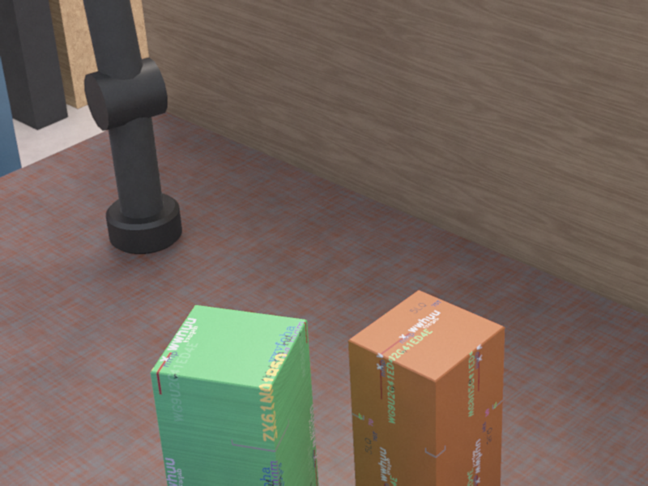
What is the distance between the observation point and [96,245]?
1318mm

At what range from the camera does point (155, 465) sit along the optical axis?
3.367ft

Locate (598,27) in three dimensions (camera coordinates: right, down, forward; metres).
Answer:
(0.230, -0.180, 1.081)

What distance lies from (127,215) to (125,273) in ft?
0.204

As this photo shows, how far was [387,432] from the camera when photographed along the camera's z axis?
2.725 ft

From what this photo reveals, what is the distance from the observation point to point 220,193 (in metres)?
1.399

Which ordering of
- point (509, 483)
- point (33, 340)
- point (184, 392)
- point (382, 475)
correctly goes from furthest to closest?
point (33, 340) > point (509, 483) > point (382, 475) > point (184, 392)

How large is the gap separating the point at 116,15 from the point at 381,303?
0.362 meters

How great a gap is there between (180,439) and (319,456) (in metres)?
0.248

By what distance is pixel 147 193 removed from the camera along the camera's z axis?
128.0 centimetres

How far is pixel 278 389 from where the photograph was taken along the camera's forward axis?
77.1 centimetres

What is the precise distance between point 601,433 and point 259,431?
0.367m

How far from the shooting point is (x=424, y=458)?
81.6 cm

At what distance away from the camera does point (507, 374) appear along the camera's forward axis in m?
1.103

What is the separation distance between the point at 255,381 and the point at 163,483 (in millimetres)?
281

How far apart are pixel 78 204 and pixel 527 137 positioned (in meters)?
0.499

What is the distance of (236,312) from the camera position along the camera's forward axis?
824 mm

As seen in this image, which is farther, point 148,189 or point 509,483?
point 148,189

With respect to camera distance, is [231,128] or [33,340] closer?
[33,340]

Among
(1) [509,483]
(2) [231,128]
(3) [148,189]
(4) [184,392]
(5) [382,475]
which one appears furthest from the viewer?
(2) [231,128]

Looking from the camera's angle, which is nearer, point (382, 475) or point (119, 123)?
point (382, 475)

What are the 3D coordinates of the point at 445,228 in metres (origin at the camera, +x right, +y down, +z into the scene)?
(0.124, -0.014, 1.319)

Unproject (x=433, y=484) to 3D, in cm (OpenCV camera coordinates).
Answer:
(7.0, 15.3, 82.1)
